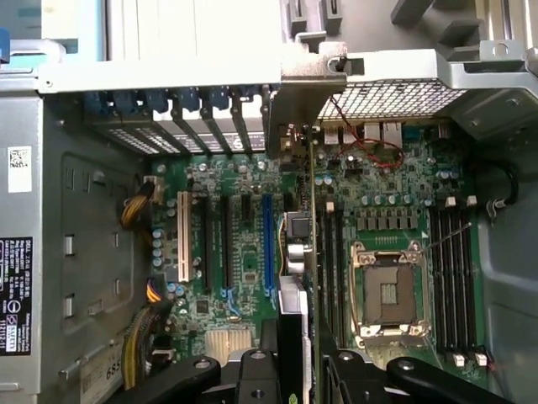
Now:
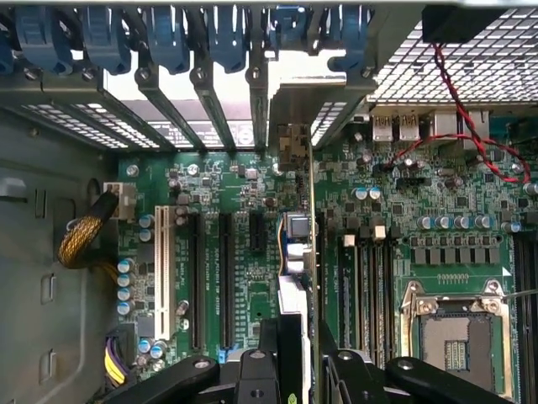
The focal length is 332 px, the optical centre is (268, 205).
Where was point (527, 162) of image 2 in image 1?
[438, 157]
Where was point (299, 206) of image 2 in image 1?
[277, 191]
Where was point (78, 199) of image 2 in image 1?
[128, 186]
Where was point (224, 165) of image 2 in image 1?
[224, 163]
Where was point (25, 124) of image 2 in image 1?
[105, 140]
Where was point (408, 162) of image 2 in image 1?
[350, 158]
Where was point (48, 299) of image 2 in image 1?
[115, 246]
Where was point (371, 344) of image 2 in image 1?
[328, 286]
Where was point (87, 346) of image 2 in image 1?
[134, 284]
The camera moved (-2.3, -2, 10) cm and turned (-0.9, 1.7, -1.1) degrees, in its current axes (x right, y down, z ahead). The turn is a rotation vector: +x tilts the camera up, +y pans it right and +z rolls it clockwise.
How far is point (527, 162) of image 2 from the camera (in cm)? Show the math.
In image 1: (438, 157)
Lens distortion: small
Corrected for the turn = (438, 157) rotated by (0.9, -1.7, 1.1) degrees = (427, 156)
Parallax in x = 427 − 527 = -100 px
Pixels from centre = 427 − 268 = 159 px
Depth = (focal length × move right − pixels from centre × move ahead) / parallax = (332 × (-2.3) − 159 × 10) / (-100) = (-763.6 − 1590) / (-100) = -2353.6 / (-100) = 23.5 cm
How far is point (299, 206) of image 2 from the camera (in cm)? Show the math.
In image 1: (277, 191)
Lens distortion: small
Corrected for the turn = (277, 191) rotated by (0.9, -1.7, 1.1) degrees = (267, 186)
Parallax in x = 267 − 299 = -32 px
Pixels from centre = 267 − 268 = -1 px
Depth = (focal length × move right − pixels from centre × move ahead) / parallax = (332 × (-2.3) − (-1) × 10) / (-32) = (-763.6 − (-10)) / (-32) = -753.6 / (-32) = 23.6 cm
